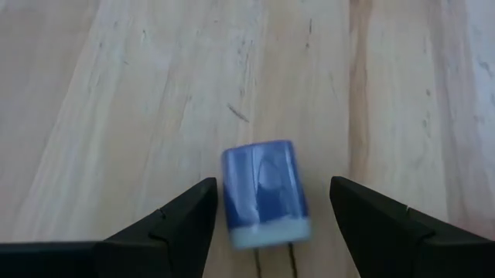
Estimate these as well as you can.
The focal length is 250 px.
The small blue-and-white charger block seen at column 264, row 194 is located 1 inch from the end effector's fingertips.
